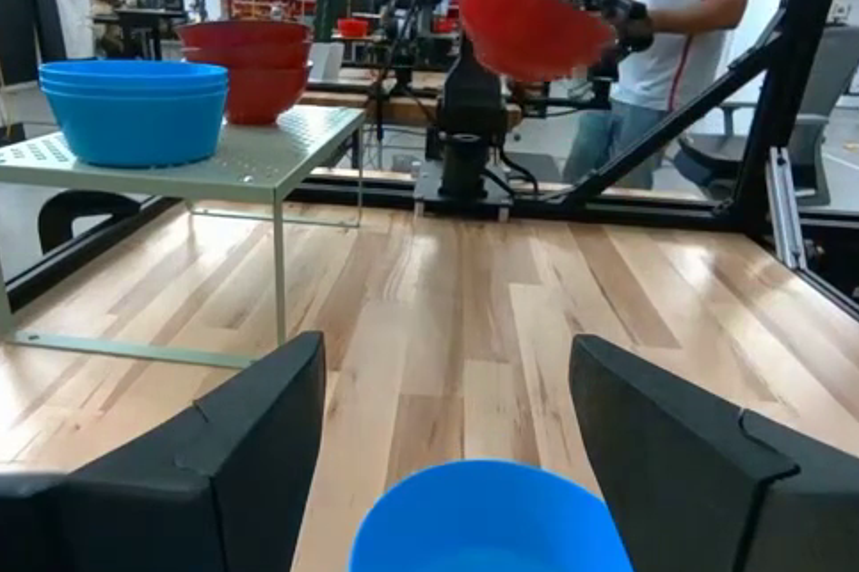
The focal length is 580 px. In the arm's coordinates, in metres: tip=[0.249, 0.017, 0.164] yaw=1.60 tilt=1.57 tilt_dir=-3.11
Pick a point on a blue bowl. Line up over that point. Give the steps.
Blue bowl: at (127, 134)
Going straight down, the gripper lands: below the image
Offset right in the image ≈ -0.186 m
Offset up in the image ≈ 0.270 m
Image right, in the arm's axes = (cos(yaw), sin(yaw)) = (cos(1.60), sin(1.60)) = (-0.029, 1.000)
Image up, in the arm's axes = (-sin(yaw), cos(yaw)) = (-1.000, -0.029)
Move = offset right · image right + offset up · image up = -0.186 · (-0.029, 1.000) + 0.270 · (-1.000, -0.029) = (-0.265, -0.194) m
Target = tip + move = (0.249, 0.017) + (-0.265, -0.194) = (-0.016, -0.177) m
Length of the move = √((-0.265)² + (-0.194)²) = 0.328 m
Already lined up (within 0.02 m)? 0.328 ≥ 0.02, so no
